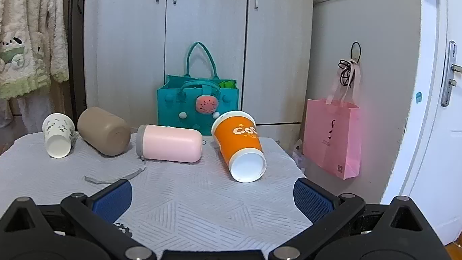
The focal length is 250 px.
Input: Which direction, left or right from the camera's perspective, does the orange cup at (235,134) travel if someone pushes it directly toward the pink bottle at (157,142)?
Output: left
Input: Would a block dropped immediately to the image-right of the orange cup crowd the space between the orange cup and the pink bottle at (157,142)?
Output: no
